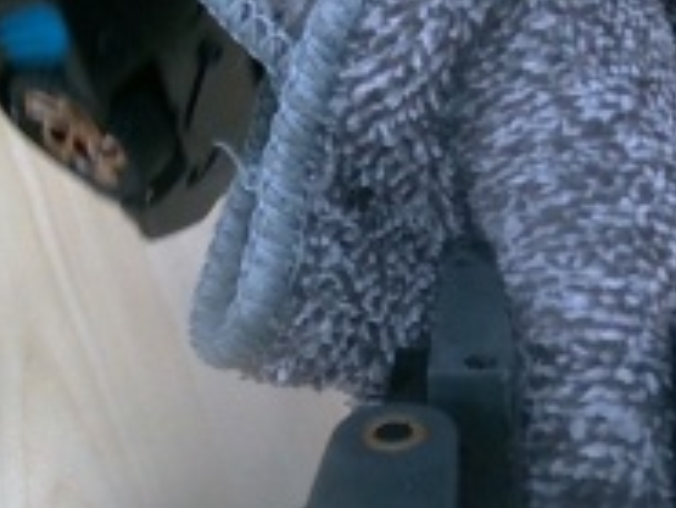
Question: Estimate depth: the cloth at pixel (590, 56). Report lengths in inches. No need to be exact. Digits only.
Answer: 3

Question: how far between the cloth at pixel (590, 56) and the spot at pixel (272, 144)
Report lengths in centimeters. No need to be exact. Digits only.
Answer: 4

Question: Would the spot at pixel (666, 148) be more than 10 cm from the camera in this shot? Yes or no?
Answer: No.

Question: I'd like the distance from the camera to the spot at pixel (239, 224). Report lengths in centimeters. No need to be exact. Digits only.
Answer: 10

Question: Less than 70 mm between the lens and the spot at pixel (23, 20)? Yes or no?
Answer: No.

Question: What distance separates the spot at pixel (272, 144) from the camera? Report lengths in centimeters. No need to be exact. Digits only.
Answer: 9

